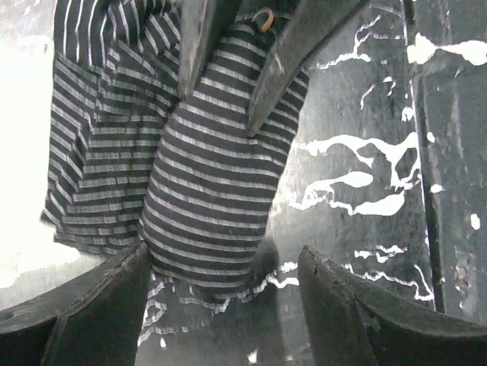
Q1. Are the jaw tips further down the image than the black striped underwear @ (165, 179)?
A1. Yes.

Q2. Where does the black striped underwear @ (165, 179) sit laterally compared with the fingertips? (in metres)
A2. From here, 0.021 m left.

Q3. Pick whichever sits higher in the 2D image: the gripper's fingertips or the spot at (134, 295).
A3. In the 2D image, the gripper's fingertips appear higher than the spot at (134, 295).

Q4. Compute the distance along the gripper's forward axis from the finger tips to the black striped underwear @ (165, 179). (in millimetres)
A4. The black striped underwear @ (165, 179) is 12 mm ahead.

